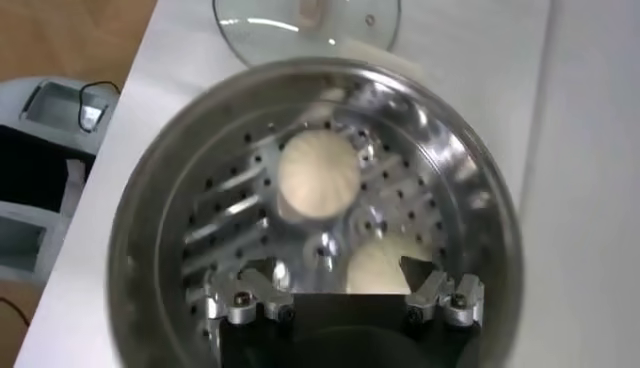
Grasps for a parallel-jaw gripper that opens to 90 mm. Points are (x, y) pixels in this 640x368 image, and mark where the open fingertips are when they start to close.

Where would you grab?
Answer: [[274, 150], [360, 201]]

